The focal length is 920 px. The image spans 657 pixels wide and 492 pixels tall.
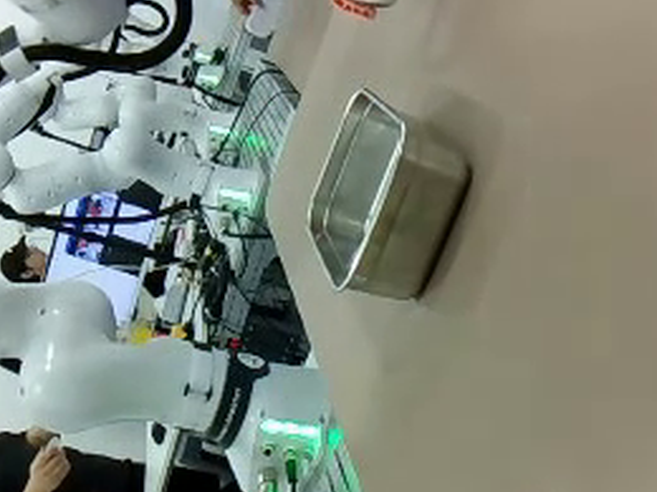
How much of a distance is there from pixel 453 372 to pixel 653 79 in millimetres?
215

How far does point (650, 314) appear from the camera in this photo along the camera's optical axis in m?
0.378

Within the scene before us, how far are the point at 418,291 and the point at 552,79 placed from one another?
6.99 inches

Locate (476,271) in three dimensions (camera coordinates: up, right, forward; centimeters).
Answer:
(-1.5, 9.1, 55.9)

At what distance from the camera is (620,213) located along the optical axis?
427 millimetres

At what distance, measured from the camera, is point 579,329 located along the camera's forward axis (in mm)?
428

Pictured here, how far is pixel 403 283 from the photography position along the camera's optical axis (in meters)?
0.622

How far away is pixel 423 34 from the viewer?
807 mm

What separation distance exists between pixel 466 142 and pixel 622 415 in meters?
0.306

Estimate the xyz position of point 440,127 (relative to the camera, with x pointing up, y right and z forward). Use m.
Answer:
(0.092, 0.086, 0.695)

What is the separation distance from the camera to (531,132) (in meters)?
0.546

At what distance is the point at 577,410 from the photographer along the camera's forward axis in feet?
1.341

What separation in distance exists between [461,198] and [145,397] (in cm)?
61.5

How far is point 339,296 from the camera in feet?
2.657

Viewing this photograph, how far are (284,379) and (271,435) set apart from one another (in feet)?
0.255

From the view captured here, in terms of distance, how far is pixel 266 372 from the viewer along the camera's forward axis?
3.801 ft

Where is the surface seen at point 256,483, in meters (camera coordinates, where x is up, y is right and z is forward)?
(-0.305, -0.094, 1.146)
